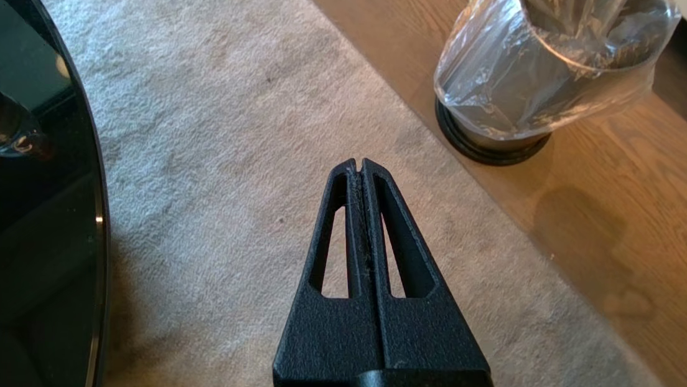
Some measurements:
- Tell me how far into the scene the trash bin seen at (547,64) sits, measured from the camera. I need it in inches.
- It's about 19.8 inches away.
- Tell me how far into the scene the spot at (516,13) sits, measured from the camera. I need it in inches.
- It's about 20.1 inches away.
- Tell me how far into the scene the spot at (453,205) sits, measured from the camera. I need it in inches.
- It's about 29.7 inches away.
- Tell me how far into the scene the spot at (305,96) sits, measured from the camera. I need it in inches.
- It's about 31.2 inches away.
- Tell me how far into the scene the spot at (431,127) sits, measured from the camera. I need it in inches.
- It's about 31.3 inches away.
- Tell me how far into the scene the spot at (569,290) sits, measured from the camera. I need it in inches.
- It's about 28.7 inches away.
